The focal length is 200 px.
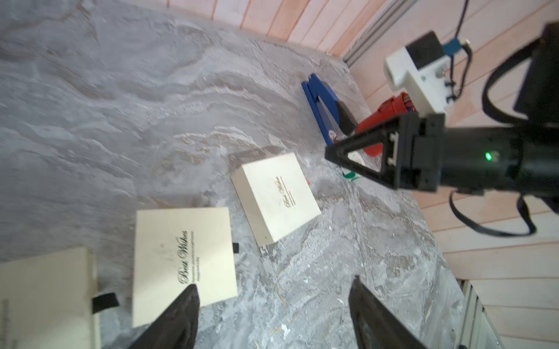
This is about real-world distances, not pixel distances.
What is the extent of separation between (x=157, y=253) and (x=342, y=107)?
0.358 m

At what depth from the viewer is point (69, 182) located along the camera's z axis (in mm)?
169

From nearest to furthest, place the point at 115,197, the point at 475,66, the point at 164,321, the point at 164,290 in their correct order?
1. the point at 164,321
2. the point at 164,290
3. the point at 115,197
4. the point at 475,66

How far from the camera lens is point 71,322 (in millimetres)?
120

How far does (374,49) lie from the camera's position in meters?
0.597

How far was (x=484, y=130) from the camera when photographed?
16.5 centimetres

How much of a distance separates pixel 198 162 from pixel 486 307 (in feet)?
2.663

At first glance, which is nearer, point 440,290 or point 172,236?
point 172,236

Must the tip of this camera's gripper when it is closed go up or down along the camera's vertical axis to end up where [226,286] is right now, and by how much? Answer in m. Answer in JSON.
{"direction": "down", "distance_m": 0.041}

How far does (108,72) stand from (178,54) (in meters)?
0.095

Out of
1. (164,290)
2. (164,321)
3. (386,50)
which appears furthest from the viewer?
(386,50)

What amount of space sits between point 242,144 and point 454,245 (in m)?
0.660

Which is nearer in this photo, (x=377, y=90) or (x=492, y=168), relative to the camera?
(x=492, y=168)

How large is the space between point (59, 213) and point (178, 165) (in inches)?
3.96

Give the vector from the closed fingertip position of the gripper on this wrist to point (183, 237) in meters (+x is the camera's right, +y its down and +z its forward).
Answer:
(-0.080, -0.002, 0.077)

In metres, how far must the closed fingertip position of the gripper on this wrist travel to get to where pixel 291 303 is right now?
0.173

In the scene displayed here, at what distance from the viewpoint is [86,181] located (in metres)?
0.175

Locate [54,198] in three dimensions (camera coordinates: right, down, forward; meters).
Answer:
(-0.180, 0.015, 0.160)

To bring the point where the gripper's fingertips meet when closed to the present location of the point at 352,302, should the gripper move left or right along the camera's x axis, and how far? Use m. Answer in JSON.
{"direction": "right", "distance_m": 0.036}

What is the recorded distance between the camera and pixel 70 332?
0.388ft

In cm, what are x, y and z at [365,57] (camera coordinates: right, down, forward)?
(28.9, -35.7, 61.7)

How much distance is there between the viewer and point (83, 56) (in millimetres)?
210

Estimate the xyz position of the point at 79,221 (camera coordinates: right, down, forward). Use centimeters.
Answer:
(-16.4, 3.4, 16.4)

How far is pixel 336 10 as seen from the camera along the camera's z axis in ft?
1.542

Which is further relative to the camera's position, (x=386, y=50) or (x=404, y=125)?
(x=386, y=50)

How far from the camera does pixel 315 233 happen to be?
11.81 inches

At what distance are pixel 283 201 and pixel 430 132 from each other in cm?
15.7
